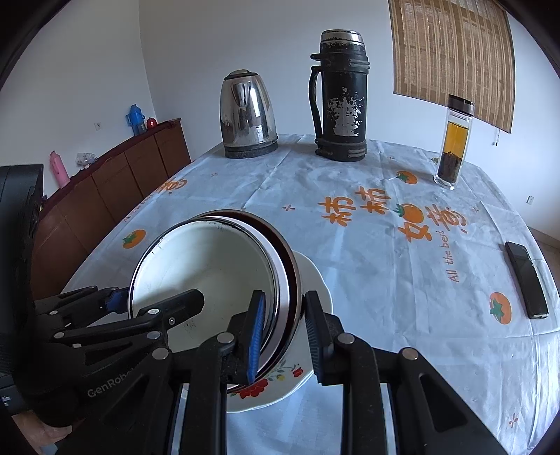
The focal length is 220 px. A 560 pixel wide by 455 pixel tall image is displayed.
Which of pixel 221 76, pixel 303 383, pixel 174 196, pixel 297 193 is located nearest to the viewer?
pixel 303 383

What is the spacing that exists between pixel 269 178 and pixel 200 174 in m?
0.194

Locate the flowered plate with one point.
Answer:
(308, 371)

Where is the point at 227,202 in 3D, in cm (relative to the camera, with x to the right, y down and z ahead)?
(-10.1, -7.2, 38.4)

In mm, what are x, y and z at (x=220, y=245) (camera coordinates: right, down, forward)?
(-45, 4, 151)

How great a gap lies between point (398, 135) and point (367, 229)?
1624 mm

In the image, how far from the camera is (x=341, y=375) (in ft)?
0.216

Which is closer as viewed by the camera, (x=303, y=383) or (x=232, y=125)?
(x=303, y=383)

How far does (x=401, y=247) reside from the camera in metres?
0.265

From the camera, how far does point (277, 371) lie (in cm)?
14.4

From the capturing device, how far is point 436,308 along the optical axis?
7.55 inches

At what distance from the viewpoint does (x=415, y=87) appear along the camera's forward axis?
109.2 centimetres

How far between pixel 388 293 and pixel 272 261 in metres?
0.166

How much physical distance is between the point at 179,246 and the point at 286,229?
18.5cm

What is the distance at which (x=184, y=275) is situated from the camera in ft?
0.512

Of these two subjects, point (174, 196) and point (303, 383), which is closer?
point (303, 383)

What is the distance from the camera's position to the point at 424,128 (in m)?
1.274

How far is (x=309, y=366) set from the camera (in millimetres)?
136
